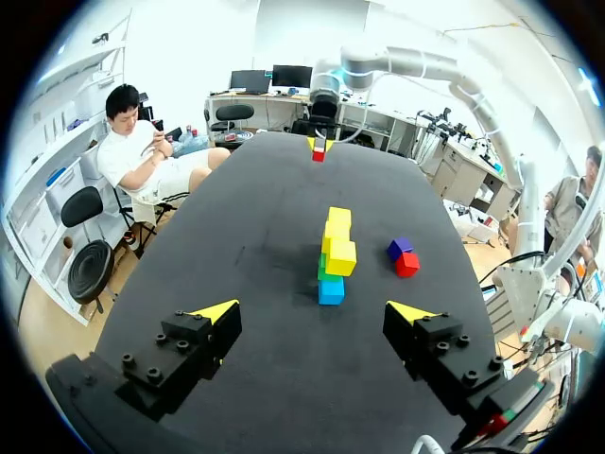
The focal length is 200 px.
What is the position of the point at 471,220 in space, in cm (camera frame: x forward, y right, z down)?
(160.3, 168.0, -11.1)

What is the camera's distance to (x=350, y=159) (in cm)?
64.1

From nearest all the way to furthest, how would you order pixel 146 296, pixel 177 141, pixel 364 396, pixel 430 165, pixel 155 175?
pixel 364 396 < pixel 146 296 < pixel 155 175 < pixel 177 141 < pixel 430 165

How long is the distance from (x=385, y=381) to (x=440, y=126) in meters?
2.432

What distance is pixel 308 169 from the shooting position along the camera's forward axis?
1.779 ft

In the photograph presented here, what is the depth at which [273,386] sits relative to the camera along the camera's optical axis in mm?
176

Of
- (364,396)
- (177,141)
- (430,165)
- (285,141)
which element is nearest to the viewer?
(364,396)

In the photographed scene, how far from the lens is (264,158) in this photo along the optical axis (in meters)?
0.564

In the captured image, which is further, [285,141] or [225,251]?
[285,141]

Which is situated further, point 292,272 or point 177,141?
point 177,141

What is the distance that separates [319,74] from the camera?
48.6 cm

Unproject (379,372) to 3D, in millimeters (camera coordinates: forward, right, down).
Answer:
(199, 87, 182)

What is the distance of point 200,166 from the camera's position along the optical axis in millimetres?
978

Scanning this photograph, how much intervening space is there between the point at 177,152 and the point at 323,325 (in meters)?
2.015

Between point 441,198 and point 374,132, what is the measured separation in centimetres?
129.9

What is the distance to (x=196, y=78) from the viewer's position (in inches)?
66.63

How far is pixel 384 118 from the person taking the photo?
2.458m

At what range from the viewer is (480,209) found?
5.853 ft

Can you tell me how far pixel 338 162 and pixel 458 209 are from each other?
180.7 cm

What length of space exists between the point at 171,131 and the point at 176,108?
0.334m

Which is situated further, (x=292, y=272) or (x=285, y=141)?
(x=285, y=141)

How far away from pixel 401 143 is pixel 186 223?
3131 millimetres

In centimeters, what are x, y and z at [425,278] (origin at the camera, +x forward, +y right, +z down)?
(31.9, 21.2, 8.8)
